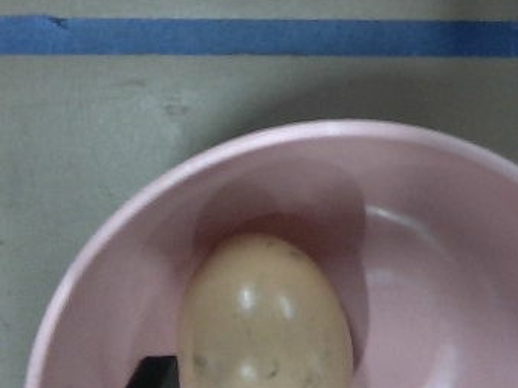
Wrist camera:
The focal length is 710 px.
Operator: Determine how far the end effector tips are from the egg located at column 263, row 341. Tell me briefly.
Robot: 2.9 centimetres.
